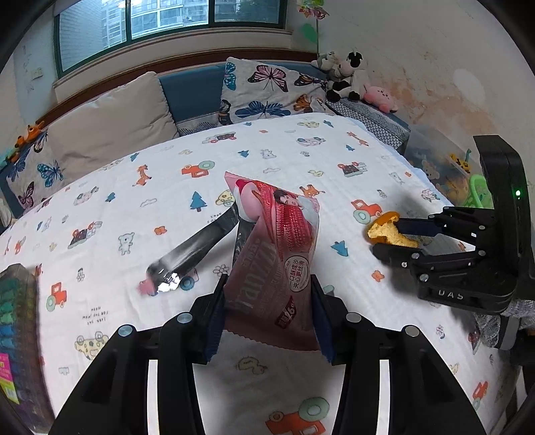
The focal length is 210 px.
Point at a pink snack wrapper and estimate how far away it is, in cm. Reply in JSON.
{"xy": [268, 284], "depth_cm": 10.1}
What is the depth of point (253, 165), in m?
0.262
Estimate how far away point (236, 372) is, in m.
0.117
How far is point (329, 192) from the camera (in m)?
0.236
